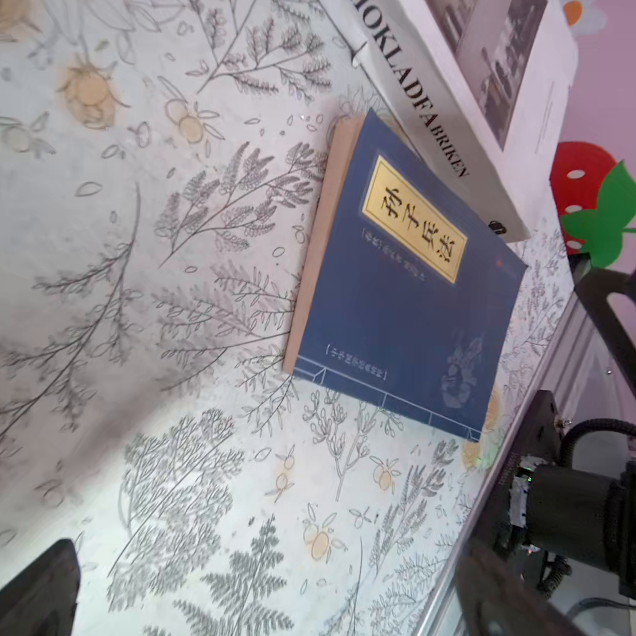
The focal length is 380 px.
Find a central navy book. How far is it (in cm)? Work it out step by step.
Position in the image: (410, 276)
Endpoints: (374, 404), (436, 177)
Size in pixels = sqrt((436 - 374)^2 + (404 - 177)^2) = 235 px
Physical size ≈ 13.0 cm
Distance = focal length * physical size / size in pixels = 380 * 13.0 / 235 = 21.0 cm
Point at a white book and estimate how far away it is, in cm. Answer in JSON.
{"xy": [464, 49], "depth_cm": 22.2}
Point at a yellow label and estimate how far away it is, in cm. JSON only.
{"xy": [395, 206], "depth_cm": 21.1}
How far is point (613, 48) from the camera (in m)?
0.360
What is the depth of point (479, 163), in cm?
24.4
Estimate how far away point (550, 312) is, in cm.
39.3
